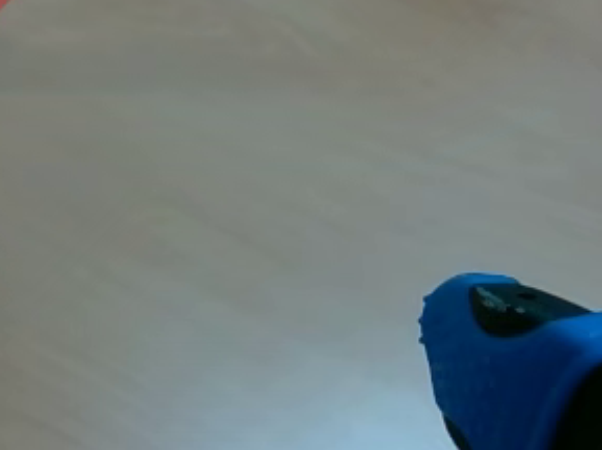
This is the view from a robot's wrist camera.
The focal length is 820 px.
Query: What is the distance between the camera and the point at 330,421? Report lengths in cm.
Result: Close to 30.4 centimetres.
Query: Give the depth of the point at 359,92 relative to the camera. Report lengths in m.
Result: It's roughly 0.417 metres from the lens.
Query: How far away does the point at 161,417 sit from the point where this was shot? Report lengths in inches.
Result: It's about 11.3 inches away.
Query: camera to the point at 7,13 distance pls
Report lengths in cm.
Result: I'd estimate 39.0 centimetres.
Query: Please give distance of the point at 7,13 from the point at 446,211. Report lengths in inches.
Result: Somewhere around 9.1 inches.
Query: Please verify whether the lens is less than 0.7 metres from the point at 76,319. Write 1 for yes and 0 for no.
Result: 1
